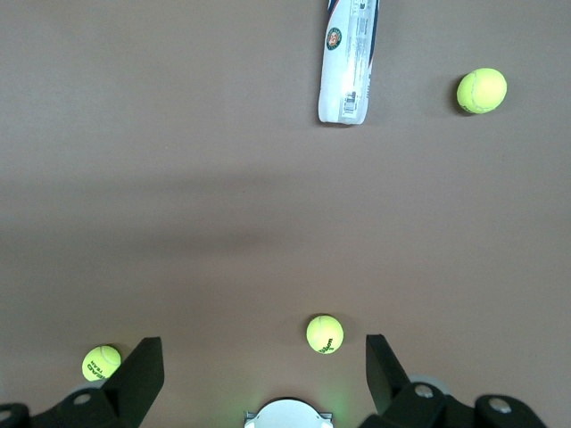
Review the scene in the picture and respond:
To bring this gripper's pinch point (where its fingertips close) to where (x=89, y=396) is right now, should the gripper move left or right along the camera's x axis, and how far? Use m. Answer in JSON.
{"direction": "left", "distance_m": 0.049}

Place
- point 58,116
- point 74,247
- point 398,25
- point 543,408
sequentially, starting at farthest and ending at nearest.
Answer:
point 543,408, point 74,247, point 58,116, point 398,25

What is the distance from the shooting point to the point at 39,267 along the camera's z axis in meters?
0.667

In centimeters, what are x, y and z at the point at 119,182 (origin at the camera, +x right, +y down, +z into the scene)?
(-30.1, -5.9, 61.7)

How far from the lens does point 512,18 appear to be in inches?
20.66

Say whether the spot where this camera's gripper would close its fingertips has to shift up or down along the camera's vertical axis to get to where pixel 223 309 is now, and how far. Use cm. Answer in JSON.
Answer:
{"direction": "down", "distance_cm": 12.6}

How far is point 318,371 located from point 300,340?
83 mm

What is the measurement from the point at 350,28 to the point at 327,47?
0.040 meters

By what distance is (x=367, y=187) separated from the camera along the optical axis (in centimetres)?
60.3

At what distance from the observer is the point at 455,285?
64.5 cm

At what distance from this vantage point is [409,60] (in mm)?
547

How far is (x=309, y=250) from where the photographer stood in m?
0.637

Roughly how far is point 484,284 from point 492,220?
4.93 inches

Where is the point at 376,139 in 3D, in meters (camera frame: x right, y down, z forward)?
(0.150, -0.128, 0.581)

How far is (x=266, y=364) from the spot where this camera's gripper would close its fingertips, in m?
0.596

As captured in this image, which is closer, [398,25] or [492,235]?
[398,25]

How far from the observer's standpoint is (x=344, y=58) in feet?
1.591

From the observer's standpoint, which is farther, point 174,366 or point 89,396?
point 174,366

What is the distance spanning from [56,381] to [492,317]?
0.910m

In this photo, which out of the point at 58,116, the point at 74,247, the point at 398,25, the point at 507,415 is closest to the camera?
the point at 507,415

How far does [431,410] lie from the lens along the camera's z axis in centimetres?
9.5

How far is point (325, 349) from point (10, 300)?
633mm

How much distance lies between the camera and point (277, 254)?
0.642m

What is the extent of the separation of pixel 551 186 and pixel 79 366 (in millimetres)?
979

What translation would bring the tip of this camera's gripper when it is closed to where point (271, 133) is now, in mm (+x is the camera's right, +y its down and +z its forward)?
(-16, -199, 421)

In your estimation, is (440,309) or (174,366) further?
(174,366)

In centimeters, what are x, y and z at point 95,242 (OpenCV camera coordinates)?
(-36.5, 5.2, 65.0)
